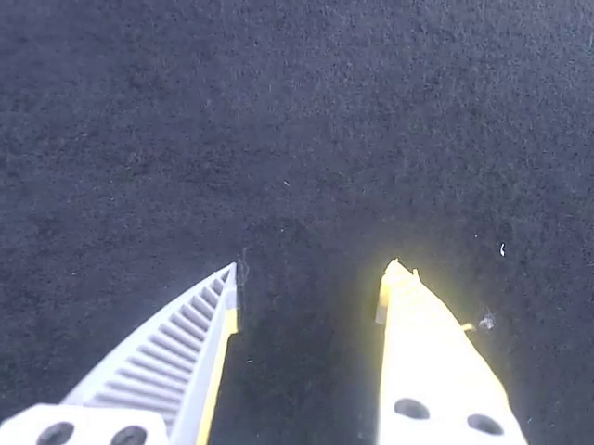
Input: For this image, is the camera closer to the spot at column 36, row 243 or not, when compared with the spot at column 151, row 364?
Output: no
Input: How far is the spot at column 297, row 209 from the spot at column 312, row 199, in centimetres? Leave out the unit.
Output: 0.7
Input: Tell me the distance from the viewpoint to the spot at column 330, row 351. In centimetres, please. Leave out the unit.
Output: 17.8
